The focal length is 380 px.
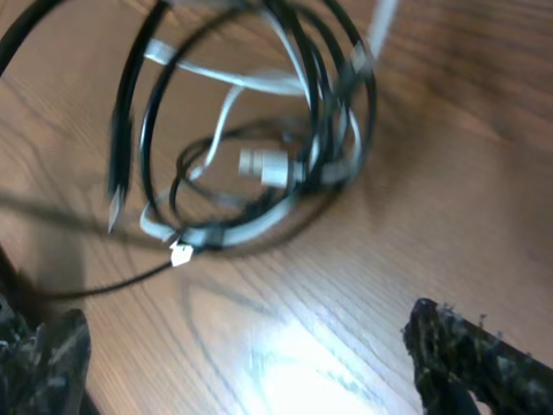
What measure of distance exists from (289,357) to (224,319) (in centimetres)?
6.4

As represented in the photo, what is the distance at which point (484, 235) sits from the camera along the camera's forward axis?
23.9 centimetres

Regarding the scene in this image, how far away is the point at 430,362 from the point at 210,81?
33.8 cm

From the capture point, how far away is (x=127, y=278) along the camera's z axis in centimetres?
37.0

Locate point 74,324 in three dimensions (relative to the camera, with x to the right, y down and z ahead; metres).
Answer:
(-0.048, 0.028, 0.084)

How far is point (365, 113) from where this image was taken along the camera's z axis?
0.946 feet

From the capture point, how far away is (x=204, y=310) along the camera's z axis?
1.048ft

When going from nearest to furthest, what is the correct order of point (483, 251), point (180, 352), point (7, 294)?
point (483, 251) → point (180, 352) → point (7, 294)

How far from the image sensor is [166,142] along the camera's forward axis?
14.95 inches

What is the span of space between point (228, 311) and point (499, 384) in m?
0.258

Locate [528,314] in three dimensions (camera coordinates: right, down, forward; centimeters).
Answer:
(14.0, 6.0, 22.2)

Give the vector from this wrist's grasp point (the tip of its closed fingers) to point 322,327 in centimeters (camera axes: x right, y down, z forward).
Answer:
(4.2, 5.1, 17.7)

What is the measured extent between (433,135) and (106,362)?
14.15 inches

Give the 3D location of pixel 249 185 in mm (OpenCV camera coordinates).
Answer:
(-24, -19, 323)

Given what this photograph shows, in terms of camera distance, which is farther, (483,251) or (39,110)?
(39,110)

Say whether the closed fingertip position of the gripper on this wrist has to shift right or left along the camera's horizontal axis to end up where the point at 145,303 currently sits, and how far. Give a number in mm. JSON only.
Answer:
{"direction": "left", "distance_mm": 117}

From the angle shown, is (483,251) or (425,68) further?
(425,68)

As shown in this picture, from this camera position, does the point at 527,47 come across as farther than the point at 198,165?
No

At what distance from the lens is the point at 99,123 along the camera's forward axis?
0.440 m

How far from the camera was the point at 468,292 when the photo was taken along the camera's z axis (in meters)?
0.237

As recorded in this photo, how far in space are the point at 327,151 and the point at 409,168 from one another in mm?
60

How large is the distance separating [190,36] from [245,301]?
11.19 inches

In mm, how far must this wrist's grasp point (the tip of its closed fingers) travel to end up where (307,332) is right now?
192

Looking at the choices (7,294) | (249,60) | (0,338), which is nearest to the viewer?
(249,60)

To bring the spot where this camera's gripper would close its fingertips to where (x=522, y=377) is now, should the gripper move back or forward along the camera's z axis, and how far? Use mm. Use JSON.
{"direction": "back", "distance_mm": 30}

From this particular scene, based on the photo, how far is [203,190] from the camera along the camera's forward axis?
0.346 m

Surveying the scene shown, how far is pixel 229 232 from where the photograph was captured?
32.3 cm
